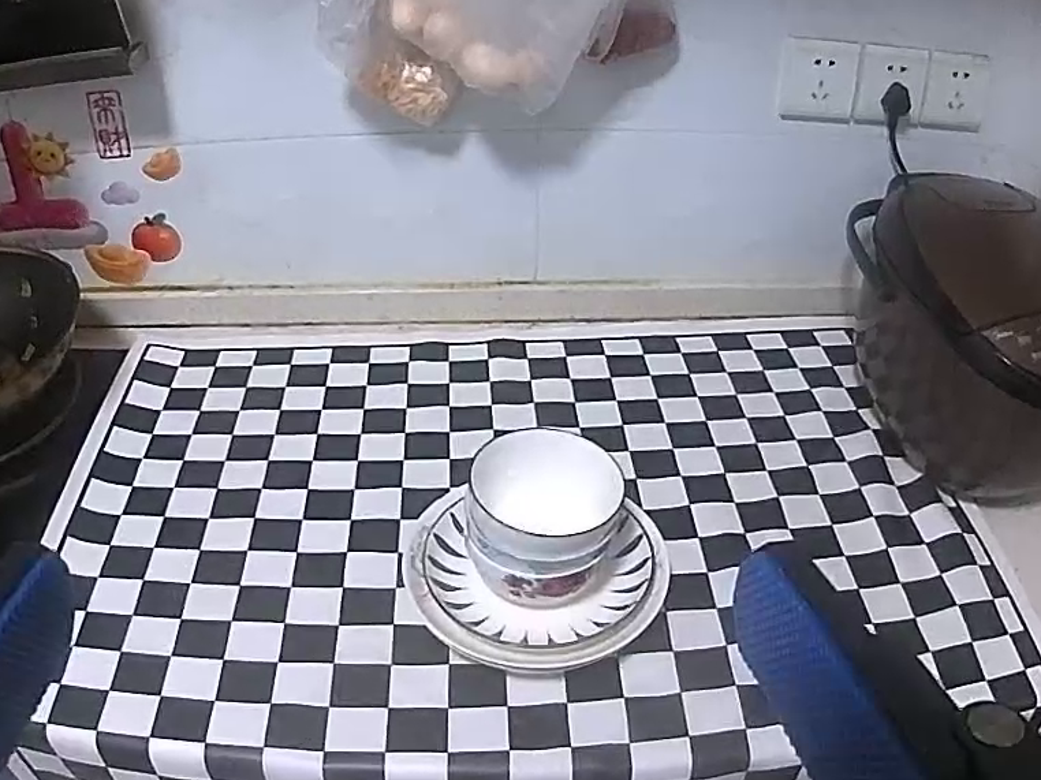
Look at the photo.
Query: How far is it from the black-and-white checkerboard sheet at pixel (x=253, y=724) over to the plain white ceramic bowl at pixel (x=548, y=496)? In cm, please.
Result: The real-world distance between the black-and-white checkerboard sheet at pixel (x=253, y=724) and the plain white ceramic bowl at pixel (x=548, y=496) is approximately 30.3 centimetres.
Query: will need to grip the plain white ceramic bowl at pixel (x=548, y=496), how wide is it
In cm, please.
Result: From the image, the width of the plain white ceramic bowl at pixel (x=548, y=496) is estimated at 12.0 centimetres.
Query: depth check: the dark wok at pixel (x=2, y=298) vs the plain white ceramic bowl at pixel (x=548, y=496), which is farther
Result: Of the pair the dark wok at pixel (x=2, y=298) and the plain white ceramic bowl at pixel (x=548, y=496), the one farther out is the dark wok.
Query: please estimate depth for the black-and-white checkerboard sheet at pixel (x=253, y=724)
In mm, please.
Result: In this image, the depth of the black-and-white checkerboard sheet at pixel (x=253, y=724) is roughly 612 millimetres.
